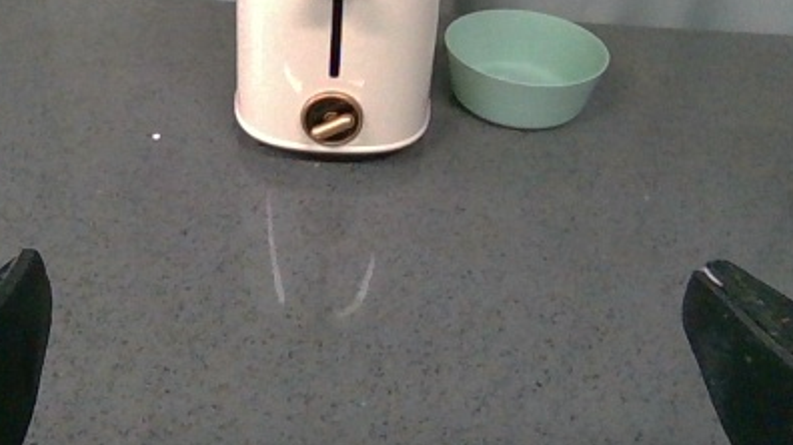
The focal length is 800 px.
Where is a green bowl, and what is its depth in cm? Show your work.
Location: (515, 85)
Opposite edges: (451, 70), (605, 70)
Size in pixels = 605 − 451 = 154 px
Real size ≈ 11.2 cm
Depth = focal length × real size / size in pixels = 800 × 11.2 / 154 = 58.2 cm
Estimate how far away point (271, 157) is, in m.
0.554
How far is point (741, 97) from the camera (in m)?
0.637
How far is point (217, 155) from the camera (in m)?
0.553
